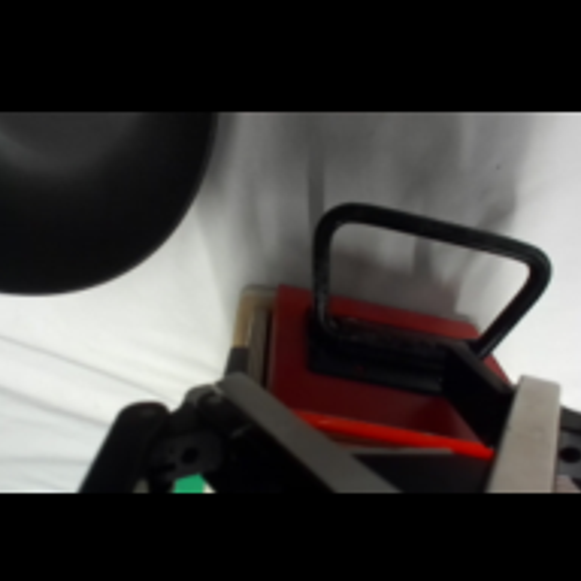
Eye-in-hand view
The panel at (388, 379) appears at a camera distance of 6.3 inches.
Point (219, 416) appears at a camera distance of 3.9 inches.
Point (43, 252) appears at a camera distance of 6.3 inches.
